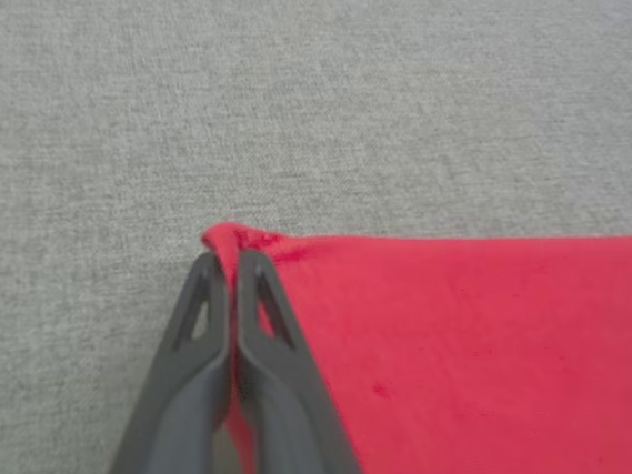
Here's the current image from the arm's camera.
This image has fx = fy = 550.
the spot at 477,31 range from camera (centimeters) = 20.6
the spot at 431,465 range from camera (centimeters) = 11.2
the spot at 368,40 range from camera (centimeters) = 18.8
the spot at 77,389 range from camera (centimeters) = 10.4
the spot at 293,127 range from camera (centimeters) = 15.6
